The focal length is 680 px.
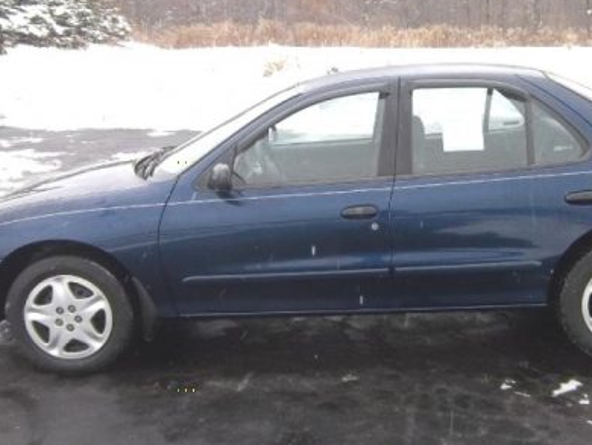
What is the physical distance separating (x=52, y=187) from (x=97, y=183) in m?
0.29

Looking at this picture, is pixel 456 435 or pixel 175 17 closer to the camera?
pixel 456 435

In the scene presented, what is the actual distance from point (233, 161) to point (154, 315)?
0.95 meters

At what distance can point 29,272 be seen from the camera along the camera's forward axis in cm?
384

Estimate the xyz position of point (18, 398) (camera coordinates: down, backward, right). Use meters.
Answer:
(0.91, -3.69, -1.42)

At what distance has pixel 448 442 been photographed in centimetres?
296

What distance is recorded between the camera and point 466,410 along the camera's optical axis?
10.5 feet

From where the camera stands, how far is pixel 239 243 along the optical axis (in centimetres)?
365

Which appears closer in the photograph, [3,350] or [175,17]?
[3,350]

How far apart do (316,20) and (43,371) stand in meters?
43.1

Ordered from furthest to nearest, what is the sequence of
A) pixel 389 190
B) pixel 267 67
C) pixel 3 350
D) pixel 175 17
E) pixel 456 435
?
pixel 175 17, pixel 267 67, pixel 3 350, pixel 389 190, pixel 456 435

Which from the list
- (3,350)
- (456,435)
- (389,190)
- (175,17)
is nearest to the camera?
(456,435)

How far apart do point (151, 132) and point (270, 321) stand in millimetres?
9846

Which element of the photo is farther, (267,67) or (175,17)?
(175,17)

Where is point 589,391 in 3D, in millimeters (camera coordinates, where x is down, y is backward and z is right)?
(845, -3303, 1471)

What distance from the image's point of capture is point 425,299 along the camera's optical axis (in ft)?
11.9

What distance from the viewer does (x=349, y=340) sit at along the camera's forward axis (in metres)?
4.11

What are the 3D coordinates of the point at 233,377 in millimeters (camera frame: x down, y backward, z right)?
(837, -3738, -335)

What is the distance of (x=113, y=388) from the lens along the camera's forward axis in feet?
12.2

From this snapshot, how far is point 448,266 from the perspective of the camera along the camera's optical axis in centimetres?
355

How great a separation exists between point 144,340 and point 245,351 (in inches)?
24.9

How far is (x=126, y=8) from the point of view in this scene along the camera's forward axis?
56.4 metres

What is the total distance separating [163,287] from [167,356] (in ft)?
1.70
